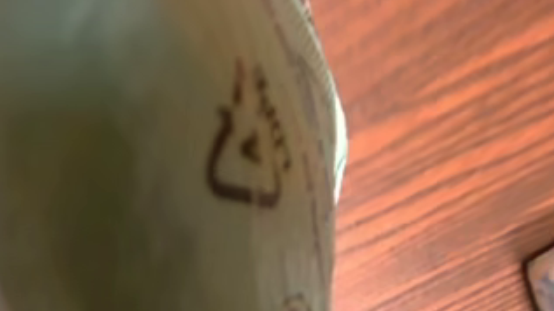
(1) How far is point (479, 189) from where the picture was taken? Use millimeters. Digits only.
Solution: 221
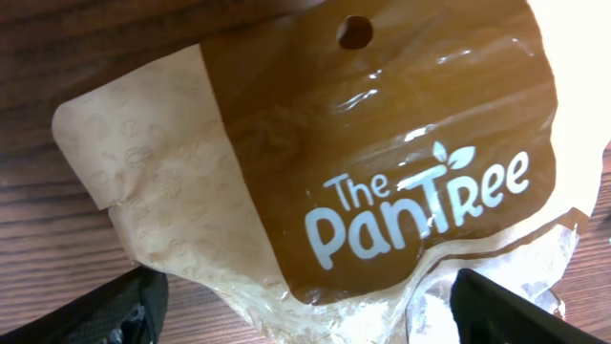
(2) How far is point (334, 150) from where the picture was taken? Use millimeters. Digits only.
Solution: 80
